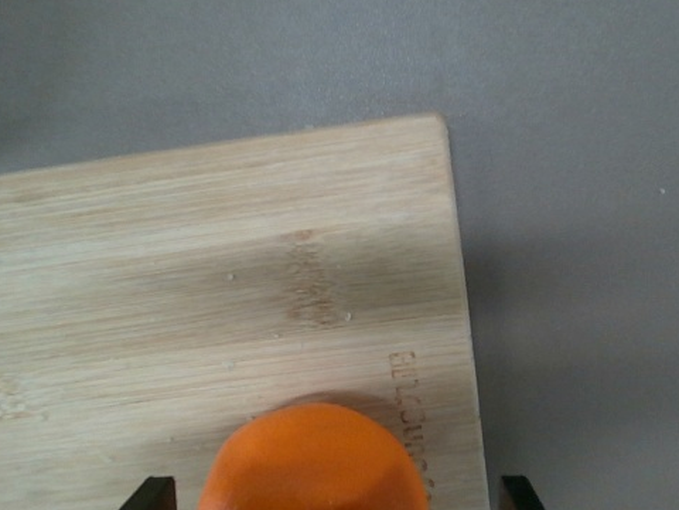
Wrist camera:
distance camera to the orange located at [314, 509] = 15.1 centimetres
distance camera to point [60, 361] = 21.2 centimetres
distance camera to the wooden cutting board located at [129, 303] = 20.8 centimetres
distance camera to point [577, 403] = 21.6 centimetres
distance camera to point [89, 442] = 21.6 centimetres
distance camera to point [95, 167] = 20.3 centimetres
